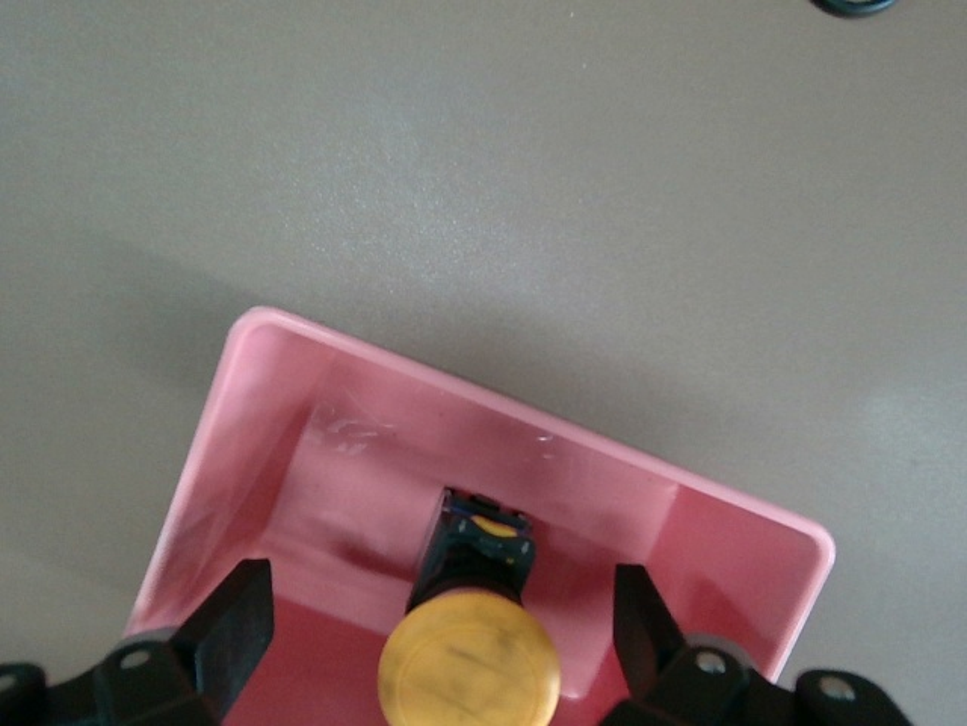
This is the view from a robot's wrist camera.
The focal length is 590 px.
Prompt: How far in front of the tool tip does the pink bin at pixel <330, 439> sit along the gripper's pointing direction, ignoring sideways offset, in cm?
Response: Approximately 3.5 centimeters

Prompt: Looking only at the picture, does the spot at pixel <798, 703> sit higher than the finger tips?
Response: No

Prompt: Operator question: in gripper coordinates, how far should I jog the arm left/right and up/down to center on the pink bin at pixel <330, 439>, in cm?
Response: Left by 4.1 centimeters, up by 3.1 centimeters

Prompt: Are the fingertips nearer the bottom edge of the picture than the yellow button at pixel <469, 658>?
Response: No

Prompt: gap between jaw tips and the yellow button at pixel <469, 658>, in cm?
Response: Approximately 4.3 centimeters

